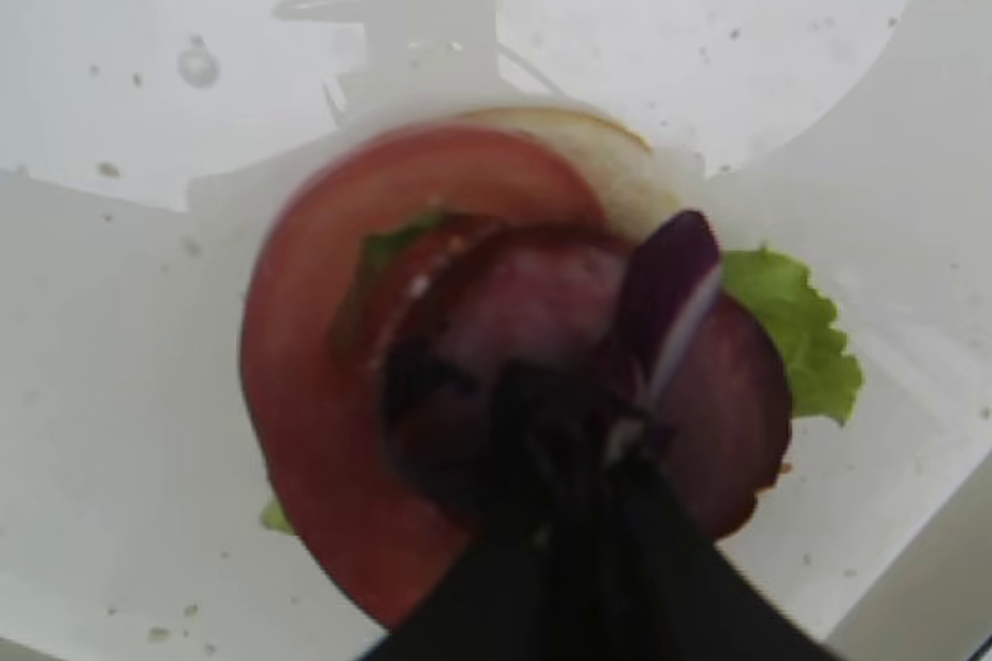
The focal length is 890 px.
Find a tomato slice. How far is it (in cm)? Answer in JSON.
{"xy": [382, 538], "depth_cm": 14.6}
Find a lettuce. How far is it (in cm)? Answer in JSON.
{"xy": [765, 280], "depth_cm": 13.9}
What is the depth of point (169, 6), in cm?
13.8
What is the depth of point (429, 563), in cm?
14.9
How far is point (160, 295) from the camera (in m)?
0.154
